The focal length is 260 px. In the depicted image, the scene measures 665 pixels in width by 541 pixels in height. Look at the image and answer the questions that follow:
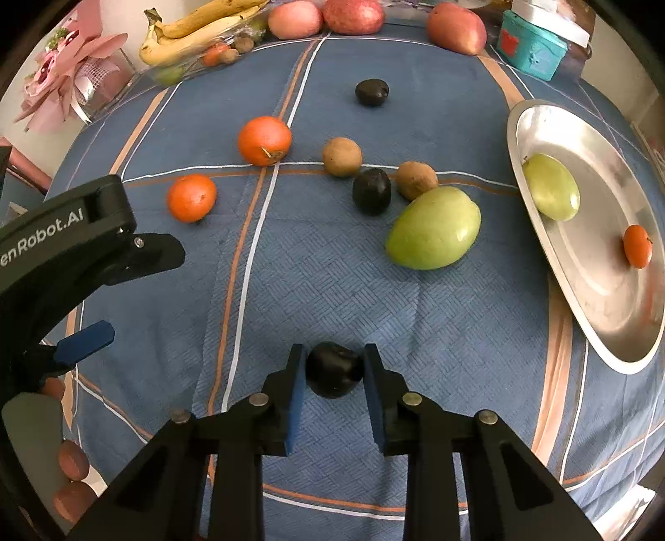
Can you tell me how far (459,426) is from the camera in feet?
0.211

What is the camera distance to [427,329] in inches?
4.93

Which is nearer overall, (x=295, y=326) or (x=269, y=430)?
(x=269, y=430)

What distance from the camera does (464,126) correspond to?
0.486 ft

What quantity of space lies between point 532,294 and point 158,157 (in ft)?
1.081

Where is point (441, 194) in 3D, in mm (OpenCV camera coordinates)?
(52, -43, 107)

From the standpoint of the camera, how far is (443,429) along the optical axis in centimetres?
5.9

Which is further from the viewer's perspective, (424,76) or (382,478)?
(424,76)

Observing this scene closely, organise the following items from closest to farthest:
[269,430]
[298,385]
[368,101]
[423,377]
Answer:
[269,430] → [298,385] → [423,377] → [368,101]

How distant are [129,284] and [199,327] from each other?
85 millimetres

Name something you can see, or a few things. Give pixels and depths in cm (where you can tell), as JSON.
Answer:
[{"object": "large green mango", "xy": [434, 228], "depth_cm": 10.6}, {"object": "small orange", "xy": [637, 246]}, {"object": "teal box", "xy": [531, 50]}, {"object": "dark plum", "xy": [332, 374], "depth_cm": 10.7}, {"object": "silver plate", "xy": [602, 325]}]

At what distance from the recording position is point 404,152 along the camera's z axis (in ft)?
0.492

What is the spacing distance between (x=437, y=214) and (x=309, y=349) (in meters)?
0.092

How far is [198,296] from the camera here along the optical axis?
14.6 centimetres

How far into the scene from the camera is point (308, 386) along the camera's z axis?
4.90 inches

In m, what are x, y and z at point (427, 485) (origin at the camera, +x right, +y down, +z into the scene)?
(0.022, 0.045, 0.042)

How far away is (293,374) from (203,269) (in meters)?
0.100

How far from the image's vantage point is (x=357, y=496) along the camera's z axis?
4.20 inches
